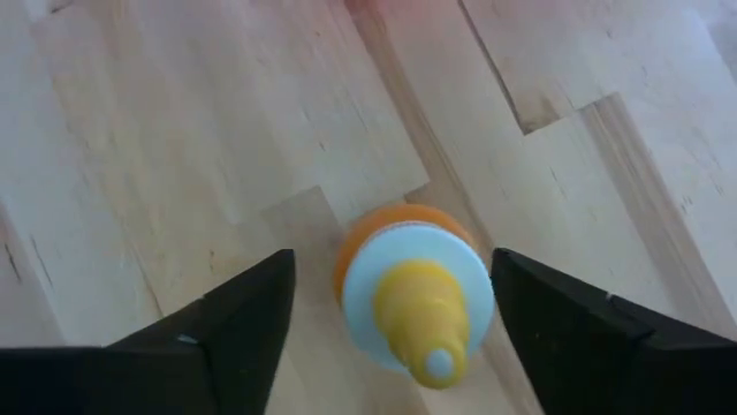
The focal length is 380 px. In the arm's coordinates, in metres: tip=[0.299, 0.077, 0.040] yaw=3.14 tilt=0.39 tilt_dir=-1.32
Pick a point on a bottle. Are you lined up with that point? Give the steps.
Bottle: pixel (410, 277)
Where the gripper would land: (402, 270)
Error right in the image ≈ 0.001 m
Error up in the image ≈ 0.006 m
Image right, in the arm's axes = (cos(yaw), sin(yaw)) = (cos(3.14), sin(3.14)) = (-1.000, 0.002)
Image up, in the arm's axes = (-sin(yaw), cos(yaw)) = (-0.002, -1.000)
Move = error right × image right + error up × image up = 0.001 × (-1.000, 0.002) + 0.006 × (-0.002, -1.000) = (-0.001, -0.006) m
Target = tip + move = (0.299, 0.077) + (-0.001, -0.006) = (0.298, 0.071) m
Distance to move = √((-0.001)² + (-0.006)²) = 0.006 m
Lined up (within 0.02 m)? 0.006 < 0.02, so yes
